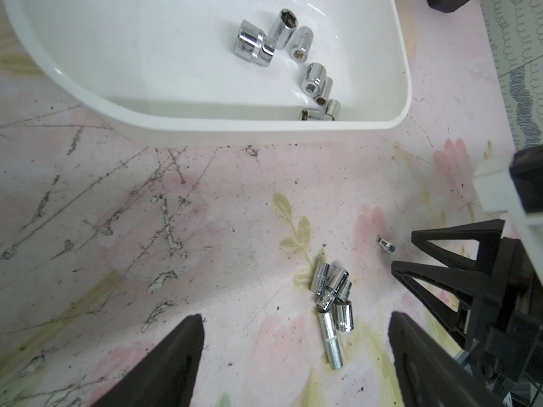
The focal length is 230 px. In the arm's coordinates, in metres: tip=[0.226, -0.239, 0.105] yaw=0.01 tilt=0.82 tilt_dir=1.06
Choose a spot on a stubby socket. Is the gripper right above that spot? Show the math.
Stubby socket: at (254, 45)
Where the gripper would land: (239, 294)
Error right in the image ≈ -0.003 m
Error up in the image ≈ 0.189 m
Image right, in the arm's axes = (cos(yaw), sin(yaw)) = (cos(0.01), sin(0.01)) = (1.000, 0.010)
Image up, in the arm's axes = (-sin(yaw), cos(yaw)) = (-0.010, 1.000)
Move = error right × image right + error up × image up = -0.003 × (1.000, 0.010) + 0.189 × (-0.010, 1.000) = (-0.005, 0.189) m
New position = tip + move = (0.226, -0.239) + (-0.005, 0.189) = (0.221, -0.050) m
Length of the move = √((-0.005)² + 0.189²) = 0.189 m
Lined up (within 0.02 m)? 0.189 ≥ 0.02, so no
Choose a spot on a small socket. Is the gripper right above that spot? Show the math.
Small socket: at (301, 43)
Where the gripper would land: (239, 294)
Error right in the image ≈ 0.043 m
Error up in the image ≈ 0.212 m
Image right, in the arm's axes = (cos(yaw), sin(yaw)) = (cos(0.01), sin(0.01)) = (1.000, 0.010)
Image up, in the arm's axes = (-sin(yaw), cos(yaw)) = (-0.010, 1.000)
Move = error right × image right + error up × image up = 0.043 × (1.000, 0.010) + 0.212 × (-0.010, 1.000) = (0.041, 0.212) m
New position = tip + move = (0.226, -0.239) + (0.041, 0.212) = (0.267, -0.027) m
Length of the move = √(0.041² + 0.212²) = 0.216 m
Lined up (within 0.02 m)? 0.216 ≥ 0.02, so no
